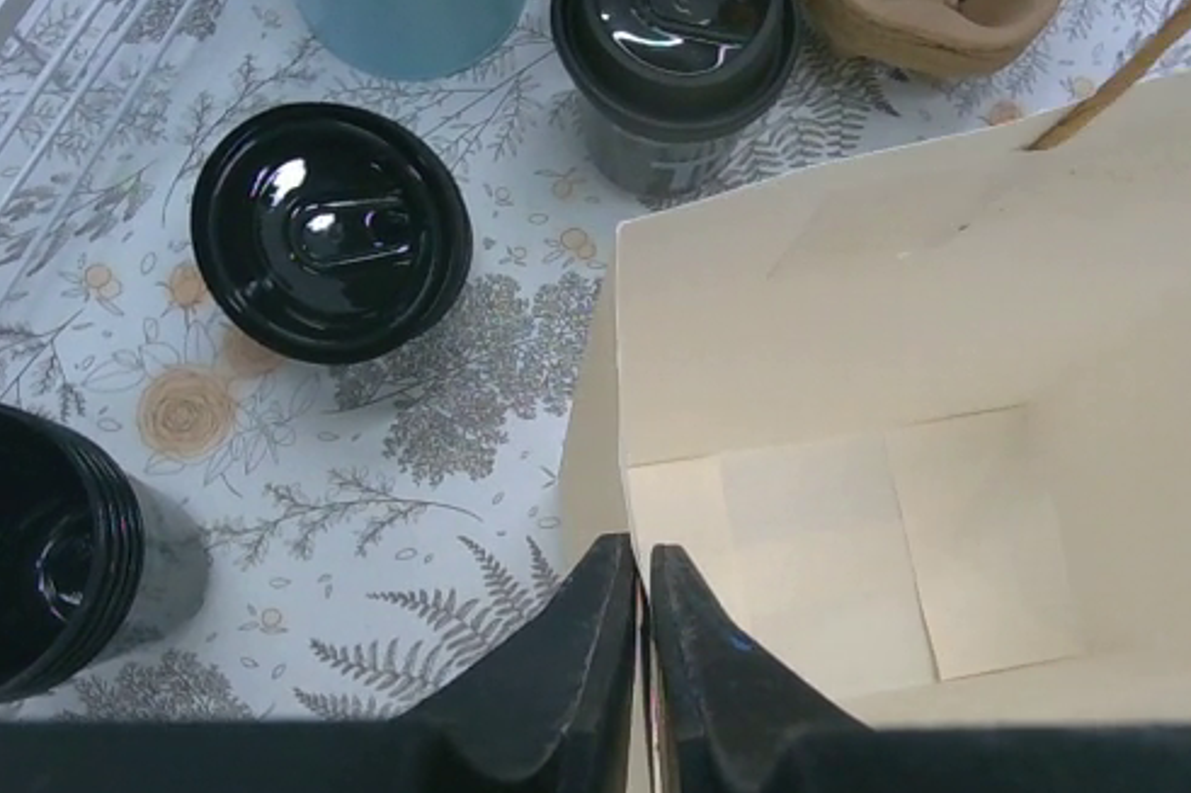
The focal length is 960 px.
Input: Should the camera swing right or left to bring the lidless black cup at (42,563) toward the centre of the view? Answer in JSON.
Output: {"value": "left"}
Input: If the image is revealed gradually from the bottom up, which of the lidless black cup or the lid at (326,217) appears first? Answer in JSON.
Output: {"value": "the lidless black cup"}
Input: To grab the lidless black cup from the side while staying clear of the lid, approach from its right or left side, camera's view? Answer in JSON.
Output: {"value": "left"}
Input: Using clock directions with 12 straight ahead, is the lid nearer 9 o'clock or 3 o'clock for someone behind the camera facing the same way? Answer in JSON.
Output: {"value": "9 o'clock"}
